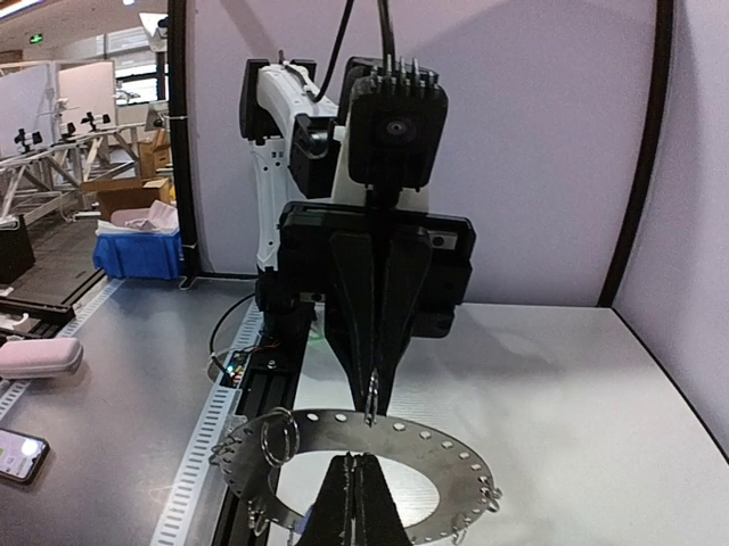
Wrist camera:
**Give the depth of point (326, 342) relative to the camera. Tell me briefly.**
Point (326, 342) has a depth from the camera of 0.668 m.

**I want the one farther from the camera, point (493, 82) or point (216, 514). Tell me briefly.**
Out of point (493, 82) and point (216, 514), the one further from the camera is point (493, 82).

**depth of point (111, 276)
Tell me briefly.**
Point (111, 276) is at a depth of 0.828 m.

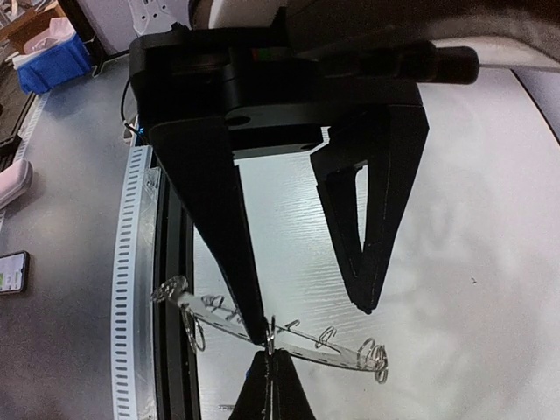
**Give the depth of point (217, 178) relative to the camera. Tell me briefly.**
Point (217, 178) has a depth from the camera of 0.080 m.

**I want the one farther from the camera, point (420, 379) or point (91, 54). Tell me briefly.**
Out of point (420, 379) and point (91, 54), the one further from the camera is point (91, 54).

**depth of point (186, 352)
Tell me briefly.**
Point (186, 352) is at a depth of 0.335 m.

